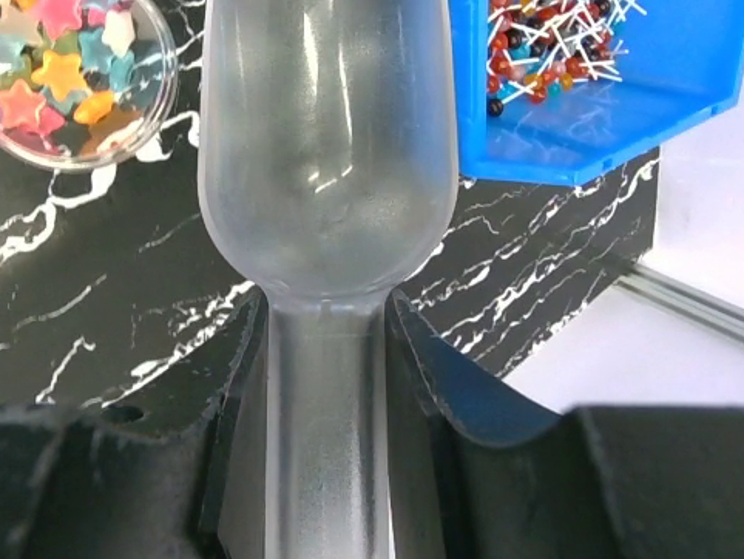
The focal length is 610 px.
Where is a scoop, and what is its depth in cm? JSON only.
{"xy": [326, 152], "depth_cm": 11.9}
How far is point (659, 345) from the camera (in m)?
0.673
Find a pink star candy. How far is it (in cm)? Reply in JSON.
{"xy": [59, 5], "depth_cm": 26.3}
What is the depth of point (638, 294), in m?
0.739
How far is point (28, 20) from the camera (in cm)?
25.8
